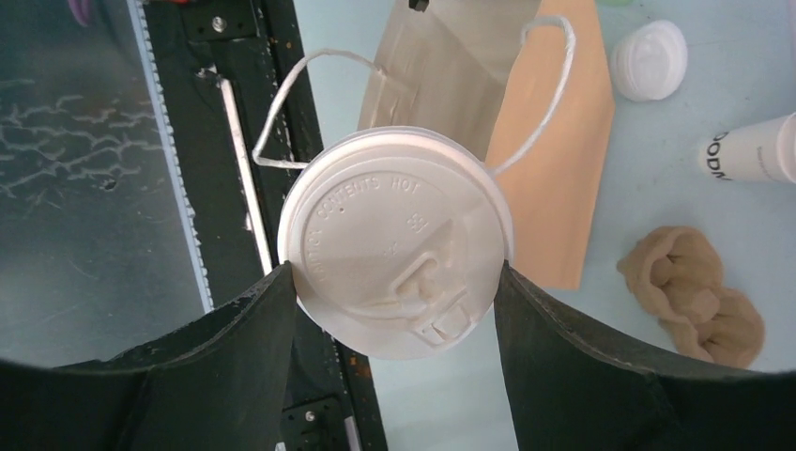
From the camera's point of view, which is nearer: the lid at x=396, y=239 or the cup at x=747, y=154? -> Going with the lid.
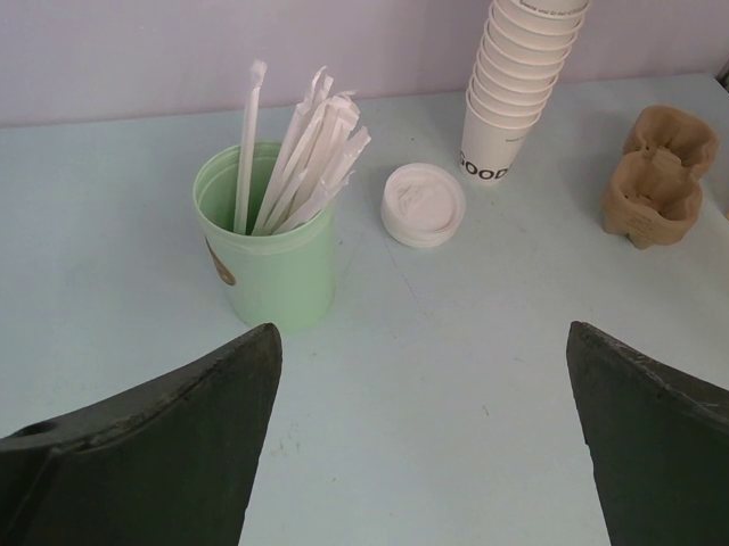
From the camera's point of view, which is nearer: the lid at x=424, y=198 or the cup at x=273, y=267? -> Going with the cup.
